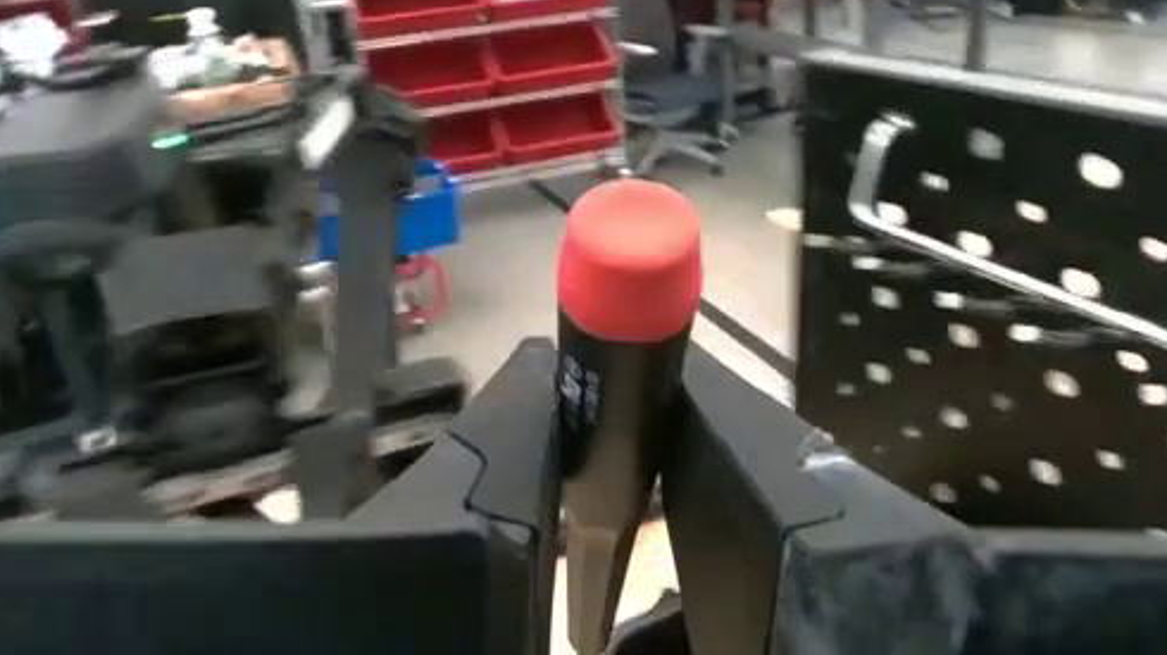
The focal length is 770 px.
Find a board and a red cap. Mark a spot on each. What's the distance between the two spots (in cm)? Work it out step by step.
Board: at (1053, 277), depth ≈ 16.7 cm
Red cap: at (625, 263), depth ≈ 6.9 cm
Gap in the image plane ≈ 10.6 cm
Depth gap = 16.7 − 6.9 = 9.8 cm
Distance = √(gap in the image plane² + depth gap²) = √(10.6² + 9.8²) = 14.4 cm
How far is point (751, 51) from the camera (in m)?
3.890
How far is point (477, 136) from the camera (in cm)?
352.1
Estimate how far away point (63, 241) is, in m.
0.252
